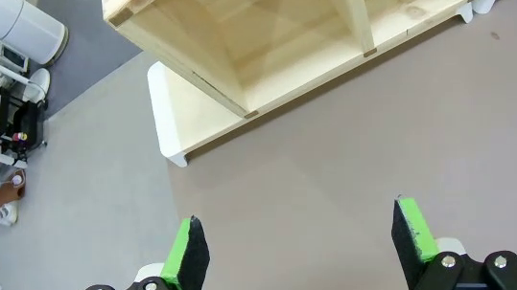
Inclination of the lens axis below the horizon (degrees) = 64
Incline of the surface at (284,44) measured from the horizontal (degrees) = 1
